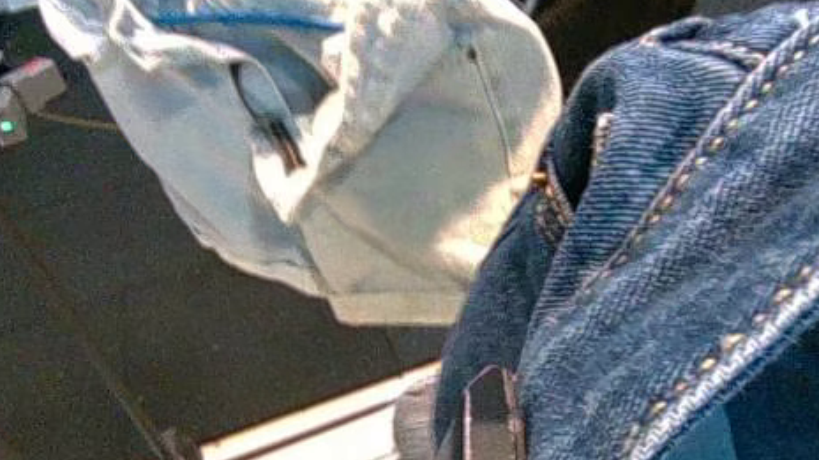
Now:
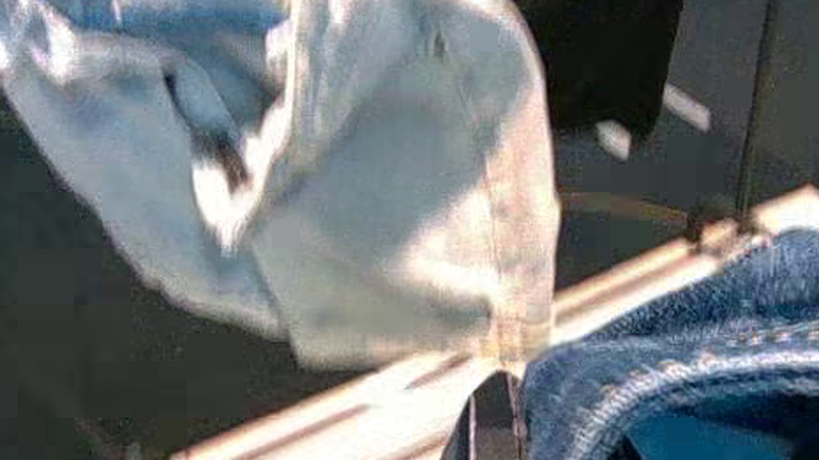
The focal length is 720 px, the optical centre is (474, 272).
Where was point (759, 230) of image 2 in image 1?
hidden
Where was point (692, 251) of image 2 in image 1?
hidden
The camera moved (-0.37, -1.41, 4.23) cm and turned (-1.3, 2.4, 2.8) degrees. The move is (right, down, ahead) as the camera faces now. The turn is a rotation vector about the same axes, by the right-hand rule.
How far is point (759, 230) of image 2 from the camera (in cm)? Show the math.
Match in image 1: hidden, so can't triangulate
Depth ~ 121.9 cm
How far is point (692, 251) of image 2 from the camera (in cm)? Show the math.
Match in image 1: hidden, so can't triangulate
Depth ~ 125.2 cm
